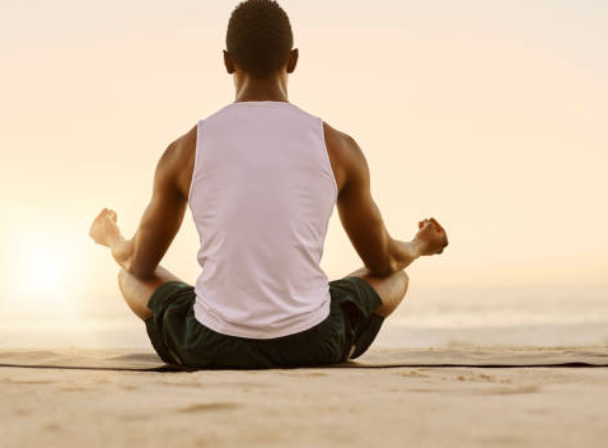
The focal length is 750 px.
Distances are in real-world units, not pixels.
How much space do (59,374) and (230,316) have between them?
2.24ft

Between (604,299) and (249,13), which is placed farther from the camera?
(604,299)

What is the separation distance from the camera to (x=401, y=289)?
3.47 meters

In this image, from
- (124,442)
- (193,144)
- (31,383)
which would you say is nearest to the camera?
(124,442)

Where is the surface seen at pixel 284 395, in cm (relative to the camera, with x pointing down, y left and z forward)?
(49, 6, 214)

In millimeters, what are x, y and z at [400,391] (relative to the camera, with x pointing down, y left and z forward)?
(510, -292, 2292)

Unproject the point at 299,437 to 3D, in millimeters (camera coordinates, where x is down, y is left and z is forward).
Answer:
(454, 10, 1593)

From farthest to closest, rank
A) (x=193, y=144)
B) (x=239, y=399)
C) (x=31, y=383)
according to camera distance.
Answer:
(x=193, y=144) → (x=31, y=383) → (x=239, y=399)

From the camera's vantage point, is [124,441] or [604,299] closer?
[124,441]

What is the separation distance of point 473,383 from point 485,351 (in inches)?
77.9

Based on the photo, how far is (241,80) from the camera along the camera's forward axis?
10.3 feet

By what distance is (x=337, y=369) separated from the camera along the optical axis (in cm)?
289

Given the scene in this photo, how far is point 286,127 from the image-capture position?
2892mm

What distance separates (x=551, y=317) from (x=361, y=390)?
1669cm

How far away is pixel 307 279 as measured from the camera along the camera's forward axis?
2.91 m

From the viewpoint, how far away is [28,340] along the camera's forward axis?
1200cm

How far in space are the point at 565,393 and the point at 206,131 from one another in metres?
1.58

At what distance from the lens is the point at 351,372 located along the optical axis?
2.81 meters

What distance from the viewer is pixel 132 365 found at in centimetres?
320

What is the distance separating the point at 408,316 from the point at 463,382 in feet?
60.0

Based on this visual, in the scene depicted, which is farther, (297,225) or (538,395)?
(297,225)

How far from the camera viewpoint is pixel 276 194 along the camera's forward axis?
9.23ft

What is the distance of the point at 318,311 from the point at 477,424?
129 cm
